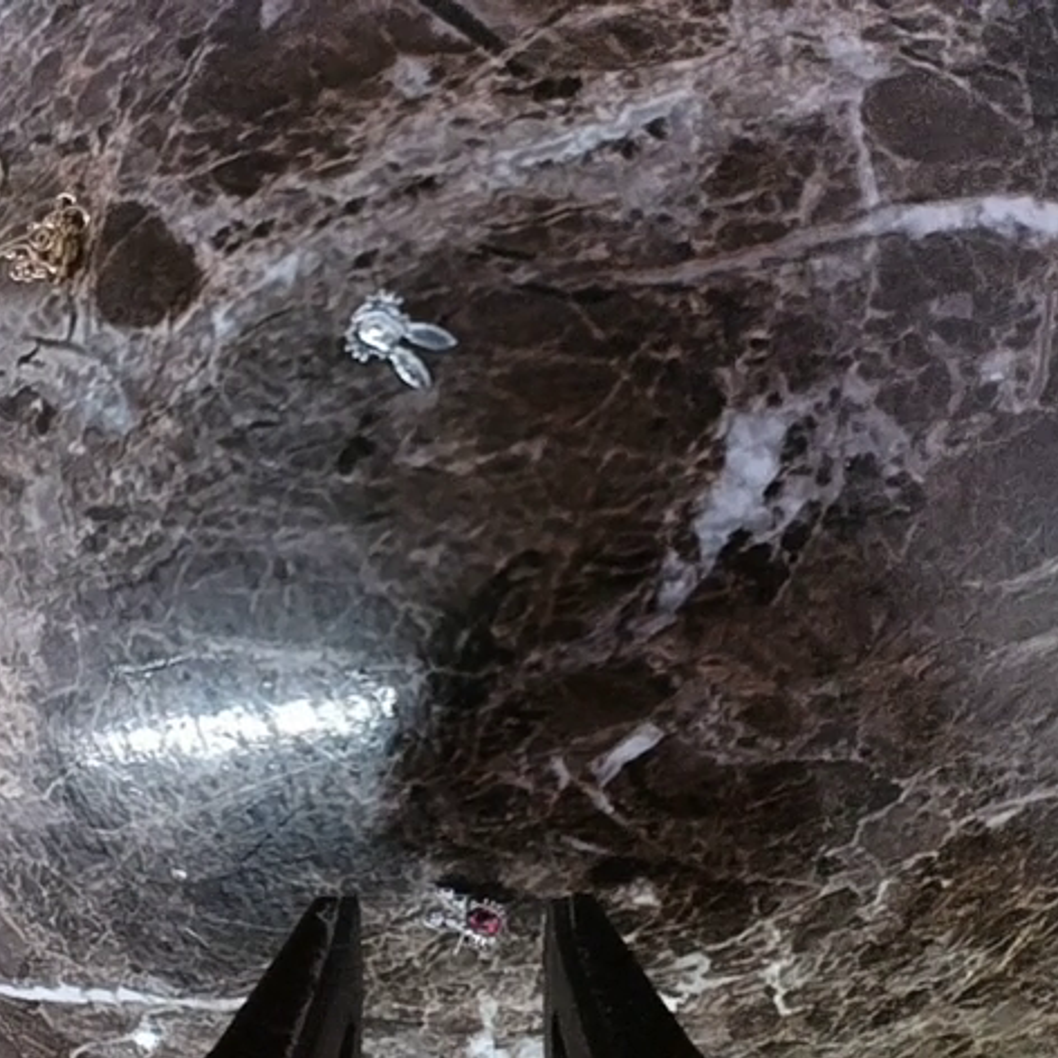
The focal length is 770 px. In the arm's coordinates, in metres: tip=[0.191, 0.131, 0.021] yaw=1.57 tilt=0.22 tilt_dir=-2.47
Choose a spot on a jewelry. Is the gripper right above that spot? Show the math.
Jewelry: pixel (45, 252)
Going straight down, the gripper lands at: (464, 872)
Error right in the image ≈ -0.055 m
Error up in the image ≈ 0.089 m
Image right, in the arm's axes = (cos(yaw), sin(yaw)) = (cos(1.57), sin(1.57)) = (0.001, 1.000)
Image up, in the arm's axes = (-sin(yaw), cos(yaw)) = (-1.000, 0.001)
Move = error right × image right + error up × image up = -0.055 × (0.001, 1.000) + 0.089 × (-1.000, 0.001) = (-0.089, -0.055) m
Target = tip + move = (0.191, 0.131) + (-0.089, -0.055) = (0.102, 0.076) m
Distance to move = √((-0.089)² + (-0.055)²) = 0.105 m
Lined up (within 0.02 m)? 0.105 ≥ 0.02, so no
